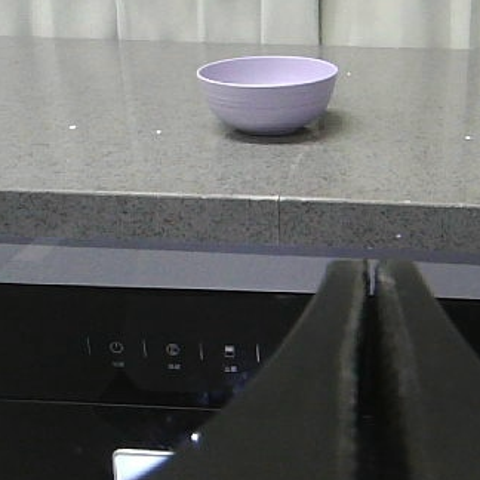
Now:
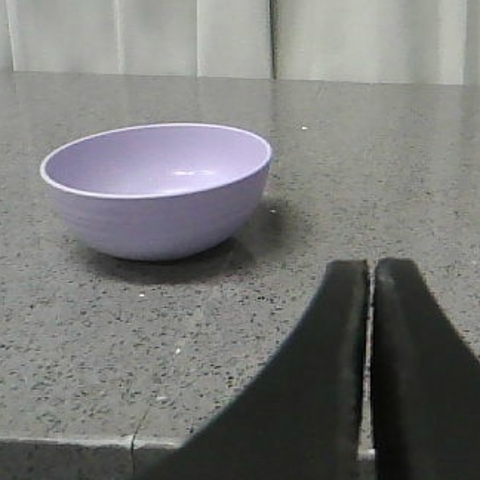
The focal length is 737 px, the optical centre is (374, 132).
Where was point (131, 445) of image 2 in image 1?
[278, 199]
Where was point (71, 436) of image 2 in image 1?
[245, 195]
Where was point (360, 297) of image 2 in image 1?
on the gripper
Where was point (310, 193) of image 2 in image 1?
[358, 106]
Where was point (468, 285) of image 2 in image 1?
[464, 147]
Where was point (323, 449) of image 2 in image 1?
on the gripper
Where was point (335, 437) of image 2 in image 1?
on the gripper
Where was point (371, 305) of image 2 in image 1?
on the gripper
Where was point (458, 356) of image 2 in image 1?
on the gripper
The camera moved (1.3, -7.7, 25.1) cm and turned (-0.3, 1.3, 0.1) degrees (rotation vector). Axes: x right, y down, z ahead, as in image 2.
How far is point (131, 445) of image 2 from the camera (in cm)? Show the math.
In image 1: (278, 199)
Lens distortion: small
Corrected for the turn = (278, 199) rotated by (0.3, -1.3, -0.1) degrees = (261, 196)
Disparity in y = 196 - 445 = -249 px
Pixels from centre = 196 - 132 = 64 px
Depth = (focal length · move down - pixels from centre · move ahead) / disparity = (737 · (-7.7) - 64 · 25.1) / (-249) = (-5674.9 - 1606.4) / (-249) = -7281.3 / (-249) = 29.2 cm
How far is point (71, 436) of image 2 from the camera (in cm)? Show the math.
In image 1: (245, 195)
Lens distortion: small
Corrected for the turn = (245, 195) rotated by (0.3, -1.3, -0.1) degrees = (228, 192)
Disparity in y = 192 - 436 = -244 px
Pixels from centre = 192 - 132 = 60 px
Depth = (focal length · move down - pixels from centre · move ahead) / disparity = (737 · (-7.7) - 60 · 25.1) / (-244) = (-5674.9 - 1506) / (-244) = -7180.9 / (-244) = 29.4 cm
